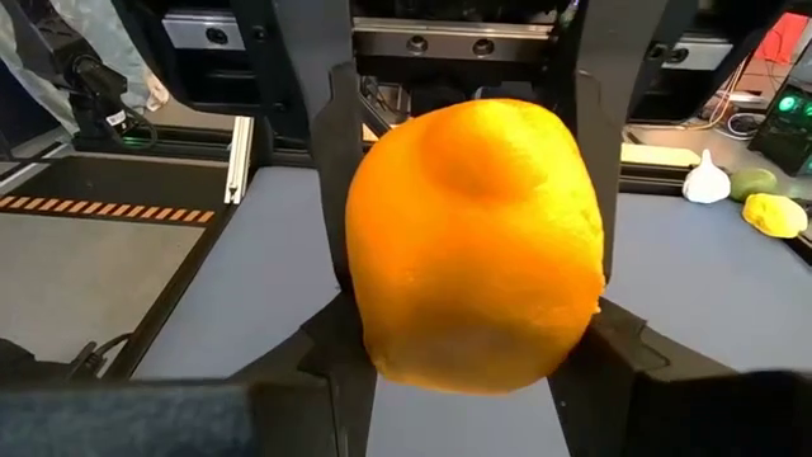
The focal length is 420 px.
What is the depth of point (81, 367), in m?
0.290
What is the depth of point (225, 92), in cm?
12.8
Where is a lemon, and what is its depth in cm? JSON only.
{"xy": [473, 248], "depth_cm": 6.5}
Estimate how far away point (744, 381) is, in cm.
4.2
